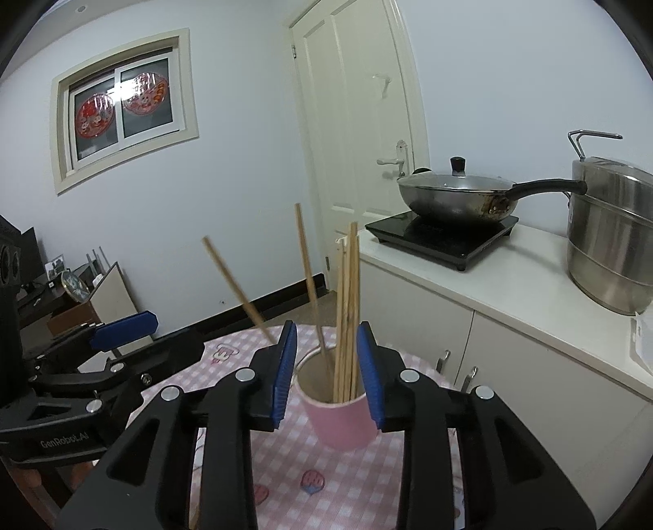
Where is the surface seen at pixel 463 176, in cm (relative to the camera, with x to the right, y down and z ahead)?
(32.8, -21.1, 50.8)

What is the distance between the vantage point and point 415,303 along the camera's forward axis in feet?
1.502

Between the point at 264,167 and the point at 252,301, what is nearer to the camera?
the point at 264,167

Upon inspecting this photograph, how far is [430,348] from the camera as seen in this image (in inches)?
17.78

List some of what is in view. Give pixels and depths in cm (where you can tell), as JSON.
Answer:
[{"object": "white counter", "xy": [526, 277], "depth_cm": 35.4}, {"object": "lidded wok", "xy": [453, 196], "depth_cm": 42.9}, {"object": "cup", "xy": [343, 422], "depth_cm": 19.4}, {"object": "steel steamer pot", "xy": [612, 232]}]

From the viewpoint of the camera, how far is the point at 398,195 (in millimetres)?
1027

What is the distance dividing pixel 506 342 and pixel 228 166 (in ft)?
5.119

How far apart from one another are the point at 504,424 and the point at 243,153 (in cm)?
163.9

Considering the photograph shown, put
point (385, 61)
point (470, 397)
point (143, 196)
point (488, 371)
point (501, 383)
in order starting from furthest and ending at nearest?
1. point (143, 196)
2. point (385, 61)
3. point (488, 371)
4. point (501, 383)
5. point (470, 397)

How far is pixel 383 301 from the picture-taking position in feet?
1.790

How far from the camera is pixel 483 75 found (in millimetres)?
489

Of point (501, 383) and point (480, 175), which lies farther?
point (480, 175)

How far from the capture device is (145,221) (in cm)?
121.2

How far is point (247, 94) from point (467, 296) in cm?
161.8

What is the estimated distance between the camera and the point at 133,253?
1213mm

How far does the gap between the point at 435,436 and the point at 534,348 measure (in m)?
0.341

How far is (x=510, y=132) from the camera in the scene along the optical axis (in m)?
0.514

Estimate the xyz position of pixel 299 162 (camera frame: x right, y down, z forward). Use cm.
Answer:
(-16.8, -69.8, 159.7)
